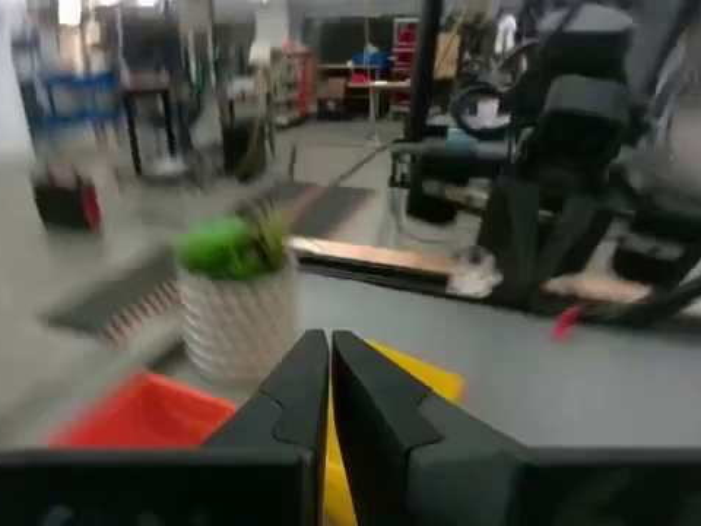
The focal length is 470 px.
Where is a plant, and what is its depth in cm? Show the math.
Location: (231, 249)
Edge pixels: (177, 255), (283, 244)
Span in the image = √((283 − 177)² + (255 − 244)²) = 107 px
Actual span ≈ 11.5 cm
Distance from the camera = focal length × actual span ÷ span in the image = 470 × 11.5 ÷ 107 = 50.5 cm
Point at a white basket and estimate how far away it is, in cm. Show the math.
Location: (238, 314)
Edge pixels: (184, 328), (295, 320)
Span in the image = √((295 − 184)² + (328 − 320)²) = 111 px
Actual span ≈ 12.4 cm
Distance from the camera = focal length × actual span ÷ span in the image = 470 × 12.4 ÷ 111 = 52.5 cm
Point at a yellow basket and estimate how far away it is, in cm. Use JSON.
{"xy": [335, 490], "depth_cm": 38.0}
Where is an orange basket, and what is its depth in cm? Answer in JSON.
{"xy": [156, 414], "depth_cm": 44.7}
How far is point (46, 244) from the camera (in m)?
3.31
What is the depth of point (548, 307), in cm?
64.5
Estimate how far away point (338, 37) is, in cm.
479.3
